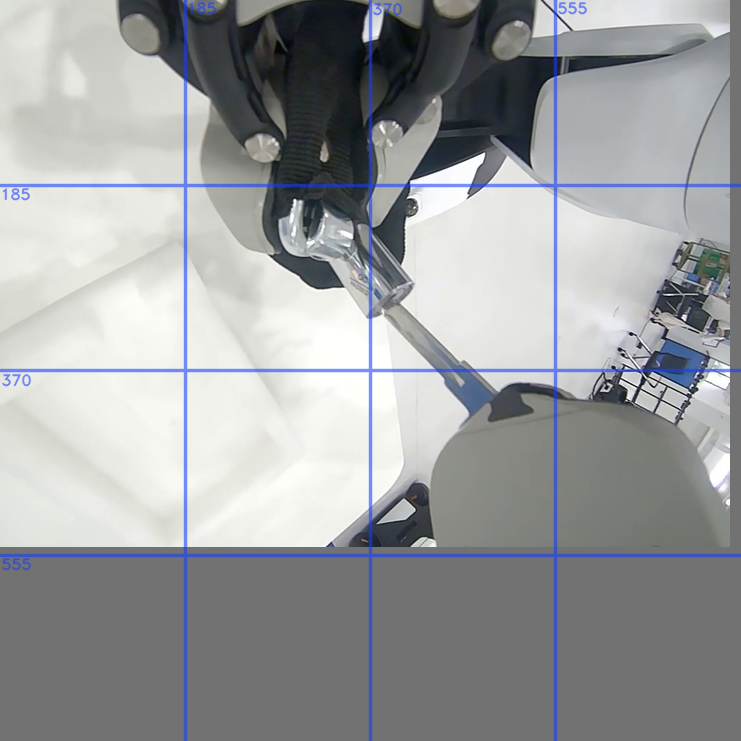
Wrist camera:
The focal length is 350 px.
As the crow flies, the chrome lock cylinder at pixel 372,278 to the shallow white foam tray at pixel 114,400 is 11 in.
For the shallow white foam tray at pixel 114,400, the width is 7 in.
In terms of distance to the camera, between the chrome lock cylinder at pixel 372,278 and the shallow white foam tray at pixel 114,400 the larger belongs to the shallow white foam tray.
